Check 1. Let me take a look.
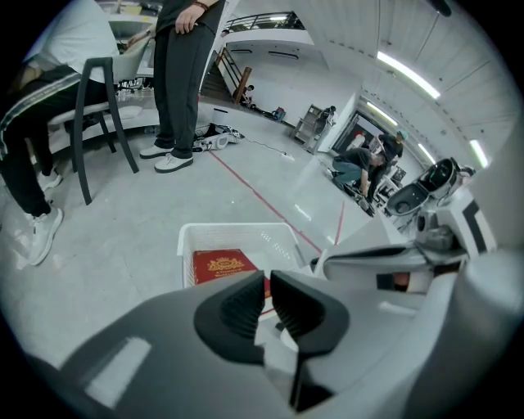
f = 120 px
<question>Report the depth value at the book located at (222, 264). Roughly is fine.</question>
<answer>0.3 meters.</answer>
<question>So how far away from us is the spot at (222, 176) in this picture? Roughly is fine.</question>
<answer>0.8 meters.</answer>
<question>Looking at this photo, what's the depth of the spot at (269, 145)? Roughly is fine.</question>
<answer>1.8 meters.</answer>
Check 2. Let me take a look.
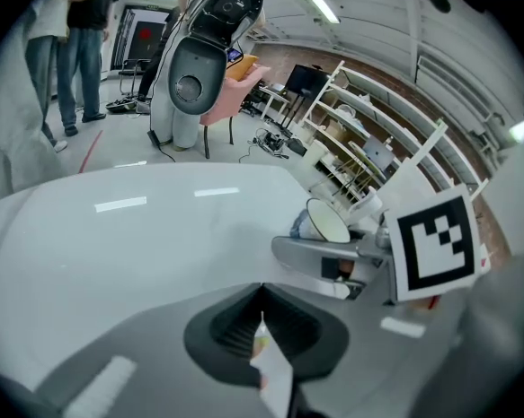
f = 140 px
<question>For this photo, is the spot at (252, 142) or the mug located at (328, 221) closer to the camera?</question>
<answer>The mug located at (328, 221).</answer>
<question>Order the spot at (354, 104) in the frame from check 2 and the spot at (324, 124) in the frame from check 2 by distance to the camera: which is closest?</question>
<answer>The spot at (354, 104) in the frame from check 2.</answer>
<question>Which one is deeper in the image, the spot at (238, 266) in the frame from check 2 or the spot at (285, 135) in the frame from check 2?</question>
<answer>The spot at (285, 135) in the frame from check 2.</answer>
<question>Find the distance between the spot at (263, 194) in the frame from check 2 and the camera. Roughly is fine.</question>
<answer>0.3 meters.</answer>
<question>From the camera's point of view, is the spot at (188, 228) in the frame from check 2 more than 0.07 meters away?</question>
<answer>Yes.</answer>
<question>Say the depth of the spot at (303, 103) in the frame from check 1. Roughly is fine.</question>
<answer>3.1 meters.</answer>
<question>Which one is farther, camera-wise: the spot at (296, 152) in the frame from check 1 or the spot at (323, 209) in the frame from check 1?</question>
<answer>The spot at (296, 152) in the frame from check 1.</answer>
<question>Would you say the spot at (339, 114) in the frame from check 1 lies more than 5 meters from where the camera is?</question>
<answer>No.</answer>
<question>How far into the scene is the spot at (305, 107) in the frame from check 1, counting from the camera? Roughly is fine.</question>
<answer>3.1 meters.</answer>
